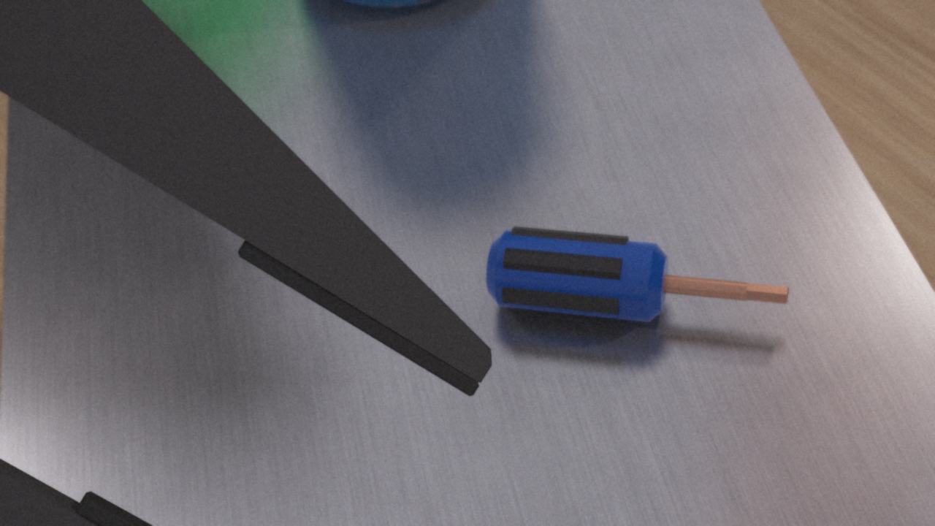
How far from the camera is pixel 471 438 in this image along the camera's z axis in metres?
0.31

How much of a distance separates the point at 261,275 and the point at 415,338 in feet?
0.58

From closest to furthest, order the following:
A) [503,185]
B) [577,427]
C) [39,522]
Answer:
[39,522] < [577,427] < [503,185]

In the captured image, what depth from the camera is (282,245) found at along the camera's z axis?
17.5 centimetres

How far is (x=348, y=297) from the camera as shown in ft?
0.58

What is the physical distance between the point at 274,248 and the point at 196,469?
0.15 m

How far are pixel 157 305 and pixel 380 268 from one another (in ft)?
0.61

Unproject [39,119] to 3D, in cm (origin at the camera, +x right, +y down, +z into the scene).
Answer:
(-13.8, -4.6, 40.4)

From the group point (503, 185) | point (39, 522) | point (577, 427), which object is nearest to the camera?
point (39, 522)

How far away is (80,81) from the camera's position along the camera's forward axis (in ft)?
0.55

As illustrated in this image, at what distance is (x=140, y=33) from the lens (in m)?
0.17

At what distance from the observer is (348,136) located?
38.0cm

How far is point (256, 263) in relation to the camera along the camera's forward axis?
17.6cm

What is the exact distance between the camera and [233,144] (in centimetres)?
17.3

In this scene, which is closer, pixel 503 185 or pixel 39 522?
pixel 39 522

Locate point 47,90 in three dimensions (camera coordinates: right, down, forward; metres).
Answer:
(-0.056, -0.023, 0.168)

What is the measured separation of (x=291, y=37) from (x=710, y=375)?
0.613 ft

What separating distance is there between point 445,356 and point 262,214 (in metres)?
0.03

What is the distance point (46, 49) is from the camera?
168 millimetres

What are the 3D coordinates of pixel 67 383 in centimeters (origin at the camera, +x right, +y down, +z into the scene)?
(-10.7, 3.2, 33.5)

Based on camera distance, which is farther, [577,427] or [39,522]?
[577,427]

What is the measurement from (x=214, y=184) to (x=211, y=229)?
0.19 meters

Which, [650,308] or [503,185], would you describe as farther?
[503,185]
